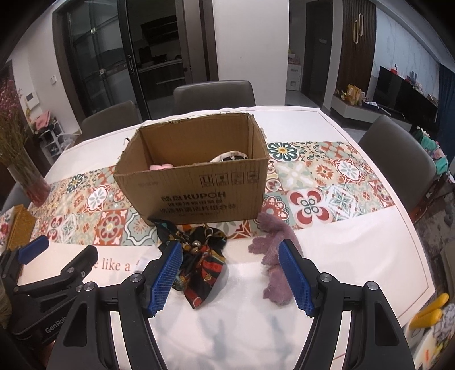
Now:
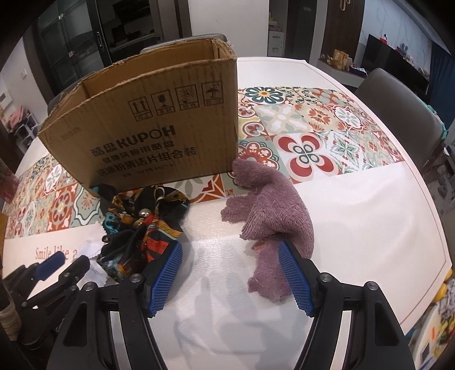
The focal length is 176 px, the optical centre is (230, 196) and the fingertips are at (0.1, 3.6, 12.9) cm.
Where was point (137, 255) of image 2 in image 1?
[193, 271]
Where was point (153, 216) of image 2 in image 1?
[206, 246]
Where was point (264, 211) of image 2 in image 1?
[277, 249]
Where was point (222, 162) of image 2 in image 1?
[251, 213]
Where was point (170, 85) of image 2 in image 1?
[228, 171]
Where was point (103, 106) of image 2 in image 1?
[181, 174]
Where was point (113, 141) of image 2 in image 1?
[181, 194]
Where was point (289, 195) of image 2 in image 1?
[292, 240]
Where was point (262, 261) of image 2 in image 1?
[273, 278]
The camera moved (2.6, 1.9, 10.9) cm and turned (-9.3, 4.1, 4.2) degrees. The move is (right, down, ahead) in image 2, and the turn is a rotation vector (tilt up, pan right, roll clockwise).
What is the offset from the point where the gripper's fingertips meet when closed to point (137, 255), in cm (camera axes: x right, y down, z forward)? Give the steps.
Same point in image 1: (193, 271)
Lens distortion: too large to triangulate
Depth ≈ 14.6 cm
Right of the camera ≈ -9.0 cm
Down from the camera ≈ 5.7 cm
Offset = (right, down, depth) - fingertips = (-9.0, 5.7, 14.6) - (0.1, 3.6, 12.9) = (-9.1, 2.1, 1.7) cm
Between the fingers? no
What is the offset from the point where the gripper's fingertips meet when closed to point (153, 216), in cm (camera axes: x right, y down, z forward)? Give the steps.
Same point in image 1: (206, 246)
Lens distortion: too large to triangulate
Depth ≈ 16.7 cm
Right of the camera ≈ -7.8 cm
Down from the camera ≈ 2.0 cm
Offset = (right, down, depth) - fingertips = (-7.8, 2.0, 16.7) - (0.1, 3.6, 12.9) = (-7.9, -1.6, 3.8) cm
Between the fingers? no
